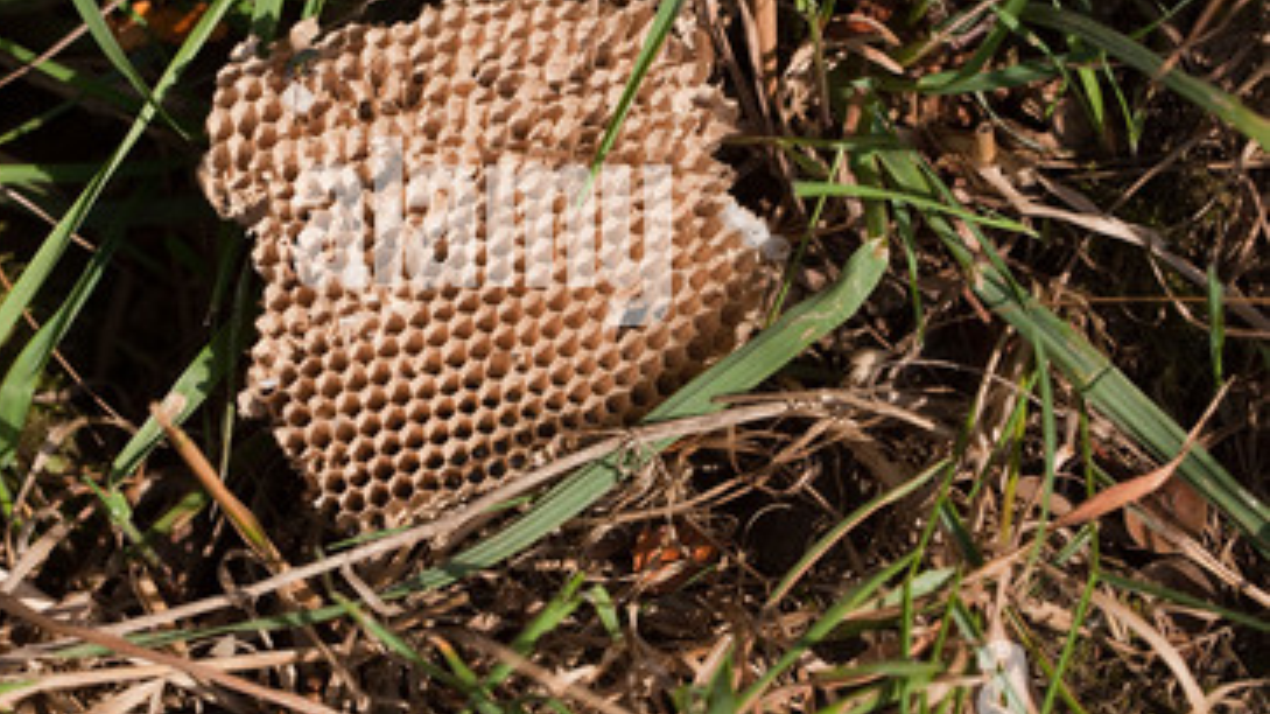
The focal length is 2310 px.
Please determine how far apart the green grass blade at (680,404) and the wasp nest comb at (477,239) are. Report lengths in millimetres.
40 millimetres
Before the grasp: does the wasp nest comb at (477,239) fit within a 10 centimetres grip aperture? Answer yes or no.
yes
